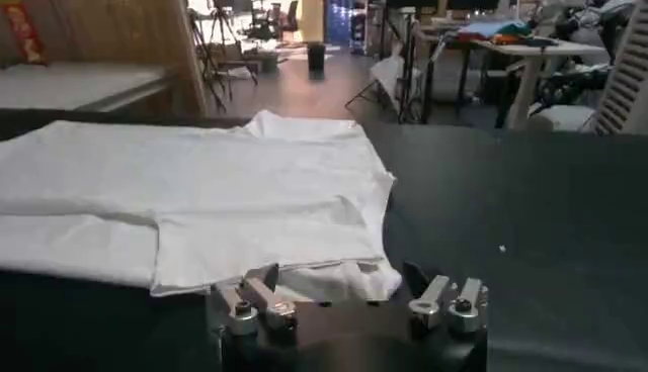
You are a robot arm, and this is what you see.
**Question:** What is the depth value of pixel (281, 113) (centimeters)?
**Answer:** ~328.8 cm

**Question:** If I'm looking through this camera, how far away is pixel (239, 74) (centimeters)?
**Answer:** ~467.6 cm

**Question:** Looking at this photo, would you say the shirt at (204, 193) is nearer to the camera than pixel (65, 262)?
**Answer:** nope

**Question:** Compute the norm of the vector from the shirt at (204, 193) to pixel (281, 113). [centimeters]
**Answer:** ~303.0 cm

